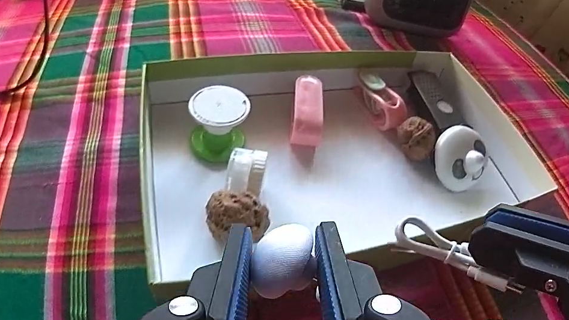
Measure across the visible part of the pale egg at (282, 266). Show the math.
Physical size: about 2.1 cm
Endpoints: (279, 226), (285, 293)
Size in the image = sqrt((285 - 279)^2 + (293 - 226)^2) = 67 px
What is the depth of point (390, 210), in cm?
20.6
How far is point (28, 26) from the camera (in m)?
0.306
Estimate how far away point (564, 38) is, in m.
0.708
